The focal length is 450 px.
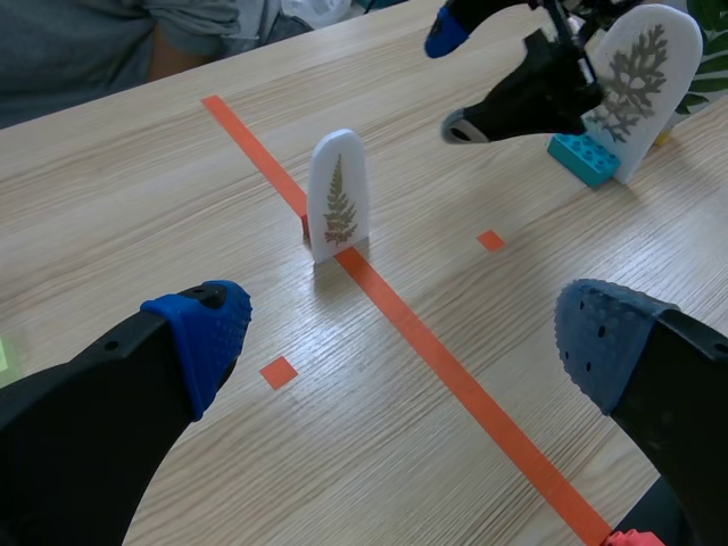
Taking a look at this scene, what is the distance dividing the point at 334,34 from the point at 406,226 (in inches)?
13.67

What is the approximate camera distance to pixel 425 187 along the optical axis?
43.7cm

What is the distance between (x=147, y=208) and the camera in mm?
403

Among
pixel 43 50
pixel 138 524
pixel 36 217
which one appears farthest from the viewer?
pixel 43 50

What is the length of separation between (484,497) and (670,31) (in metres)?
0.389

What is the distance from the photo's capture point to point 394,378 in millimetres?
323

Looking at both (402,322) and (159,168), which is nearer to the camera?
(402,322)

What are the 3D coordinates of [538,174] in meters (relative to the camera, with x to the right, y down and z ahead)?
(0.175, -0.111, 0.456)

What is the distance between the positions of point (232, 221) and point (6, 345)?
0.618 ft

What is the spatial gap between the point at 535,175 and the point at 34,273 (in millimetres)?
463

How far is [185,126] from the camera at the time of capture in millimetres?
470

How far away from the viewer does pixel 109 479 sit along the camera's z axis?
73mm

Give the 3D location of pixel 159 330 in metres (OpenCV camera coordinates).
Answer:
(-0.040, 0.009, 0.085)

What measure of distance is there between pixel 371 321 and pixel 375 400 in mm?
64

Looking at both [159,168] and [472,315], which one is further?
[159,168]

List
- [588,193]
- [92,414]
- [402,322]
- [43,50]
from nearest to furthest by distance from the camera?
[92,414]
[402,322]
[588,193]
[43,50]

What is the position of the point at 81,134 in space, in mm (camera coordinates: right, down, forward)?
(-295, -153, 455)

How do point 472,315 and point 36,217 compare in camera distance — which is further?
point 36,217

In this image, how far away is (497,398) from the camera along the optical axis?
31.9 cm

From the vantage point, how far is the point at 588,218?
1.389ft

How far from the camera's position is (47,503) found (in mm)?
62

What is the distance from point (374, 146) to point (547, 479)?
34.4cm

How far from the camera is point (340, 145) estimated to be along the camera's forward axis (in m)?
0.305
